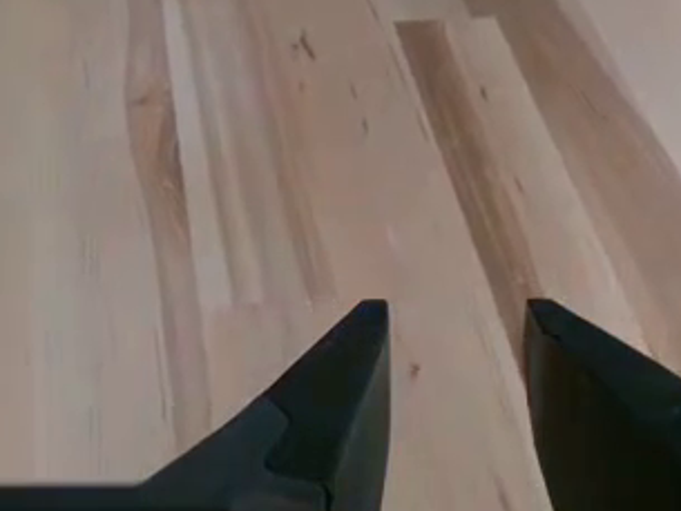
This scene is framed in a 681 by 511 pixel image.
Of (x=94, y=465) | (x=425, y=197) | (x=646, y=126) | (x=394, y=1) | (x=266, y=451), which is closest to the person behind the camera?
(x=266, y=451)

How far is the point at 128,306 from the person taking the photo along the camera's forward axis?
0.688 feet

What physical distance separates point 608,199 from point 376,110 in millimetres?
87

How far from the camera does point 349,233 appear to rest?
0.748ft

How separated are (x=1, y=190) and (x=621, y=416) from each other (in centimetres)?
20.5

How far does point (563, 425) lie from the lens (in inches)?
3.37

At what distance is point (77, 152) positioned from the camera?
234 millimetres

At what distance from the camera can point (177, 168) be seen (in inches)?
9.22

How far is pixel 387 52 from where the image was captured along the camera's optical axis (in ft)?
0.883

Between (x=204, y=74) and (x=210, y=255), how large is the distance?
2.87 inches

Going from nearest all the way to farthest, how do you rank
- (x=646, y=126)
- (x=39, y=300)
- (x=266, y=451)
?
(x=266, y=451), (x=39, y=300), (x=646, y=126)

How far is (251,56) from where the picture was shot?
261mm

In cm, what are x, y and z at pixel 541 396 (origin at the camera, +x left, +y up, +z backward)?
(-2.6, -1.8, -9.3)

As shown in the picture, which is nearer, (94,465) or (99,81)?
(94,465)

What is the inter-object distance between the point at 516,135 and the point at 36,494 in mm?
238

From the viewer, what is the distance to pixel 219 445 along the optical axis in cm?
6.6

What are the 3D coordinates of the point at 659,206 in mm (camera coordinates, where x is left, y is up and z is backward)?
(-112, 17, -244)

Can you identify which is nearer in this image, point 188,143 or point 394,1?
point 188,143

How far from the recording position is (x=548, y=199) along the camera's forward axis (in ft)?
0.792

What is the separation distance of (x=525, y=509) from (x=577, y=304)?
0.065 metres

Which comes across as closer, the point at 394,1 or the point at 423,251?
the point at 423,251

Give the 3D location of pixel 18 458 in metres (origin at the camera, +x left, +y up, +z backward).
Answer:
(0.078, -0.049, -0.188)

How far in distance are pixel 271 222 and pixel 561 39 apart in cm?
14.6
